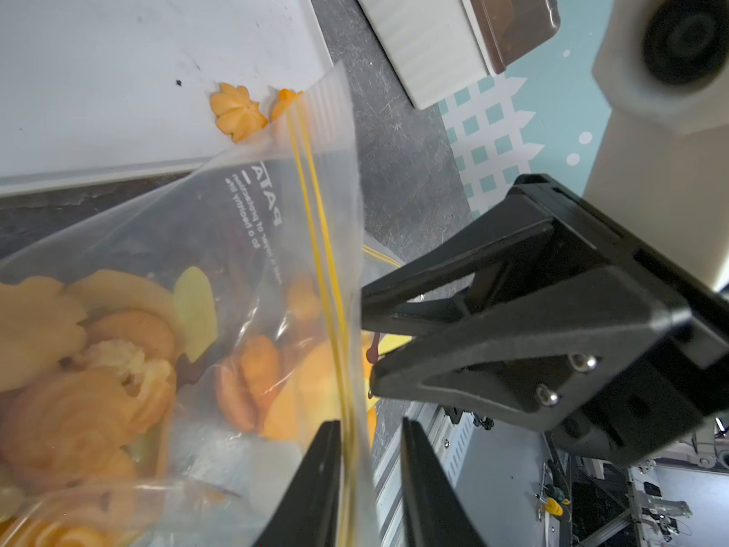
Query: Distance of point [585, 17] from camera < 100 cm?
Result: Yes.
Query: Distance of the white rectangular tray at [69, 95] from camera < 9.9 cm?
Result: No.
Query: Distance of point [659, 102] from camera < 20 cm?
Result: Yes.
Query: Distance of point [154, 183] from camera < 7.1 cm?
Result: No.
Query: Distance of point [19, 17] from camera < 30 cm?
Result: Yes.
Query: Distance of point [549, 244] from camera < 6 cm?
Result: No.
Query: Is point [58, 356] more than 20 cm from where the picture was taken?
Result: No.
